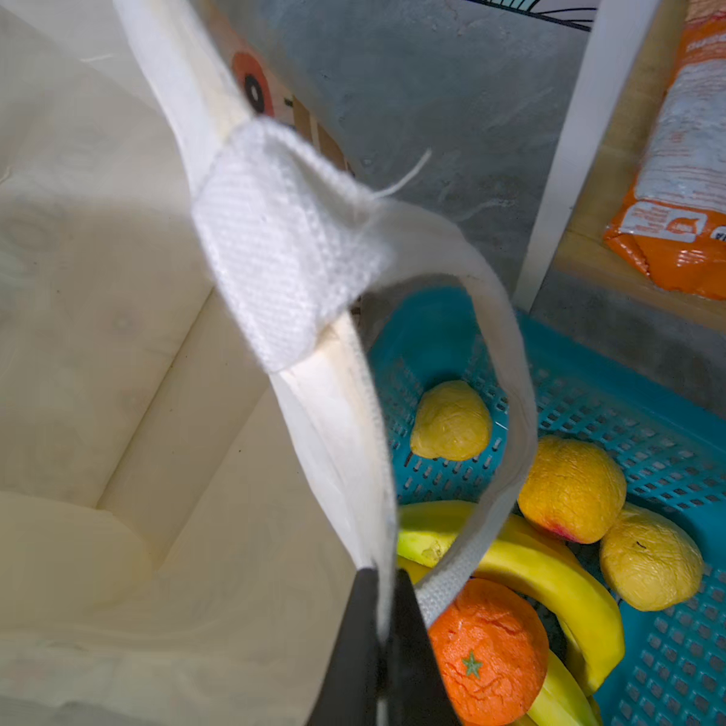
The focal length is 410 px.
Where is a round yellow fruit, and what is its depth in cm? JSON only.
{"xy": [648, 558], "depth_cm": 24.4}
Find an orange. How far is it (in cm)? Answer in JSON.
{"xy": [491, 646], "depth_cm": 20.8}
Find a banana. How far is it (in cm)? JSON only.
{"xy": [527, 561], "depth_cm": 24.2}
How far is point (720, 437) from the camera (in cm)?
20.8
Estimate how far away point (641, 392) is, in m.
0.22
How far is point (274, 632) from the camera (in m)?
0.19
